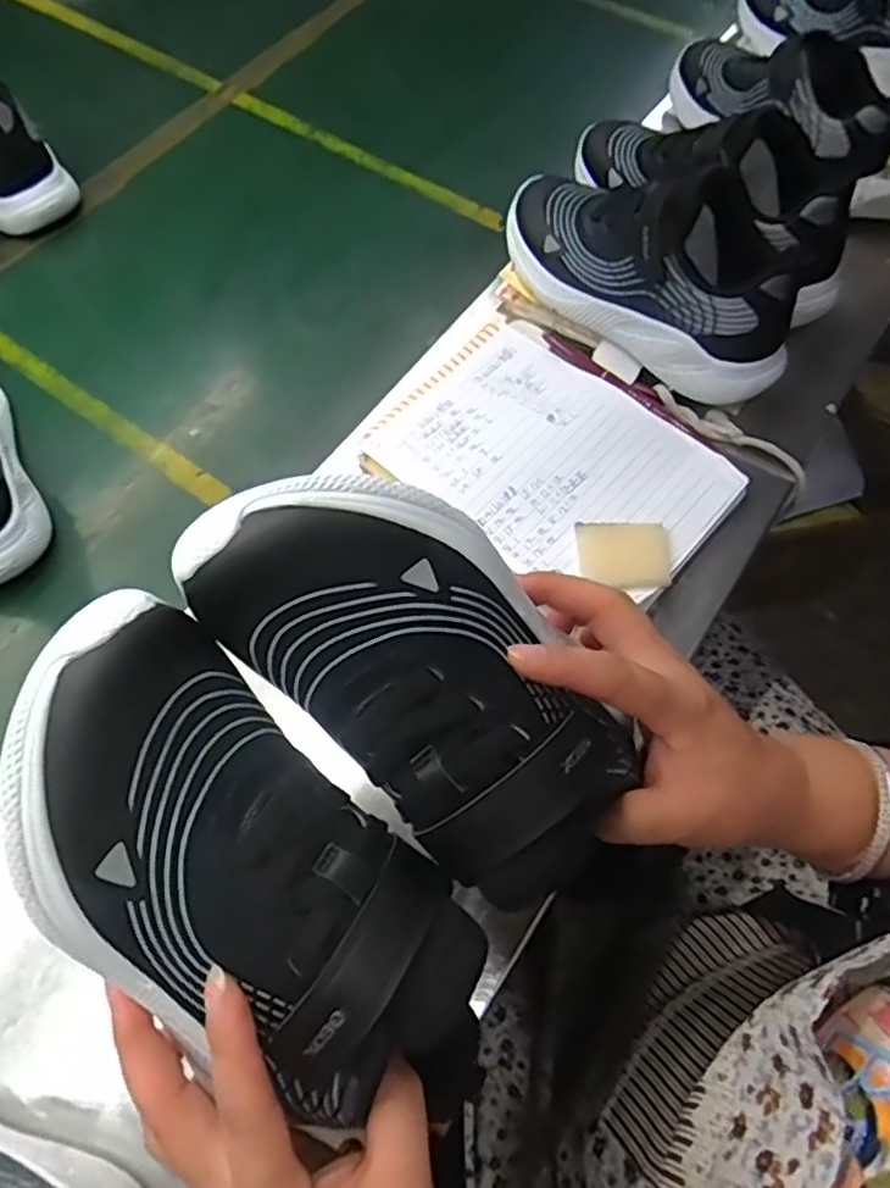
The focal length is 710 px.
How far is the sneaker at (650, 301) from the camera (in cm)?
47.1
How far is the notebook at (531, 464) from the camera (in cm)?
46.3
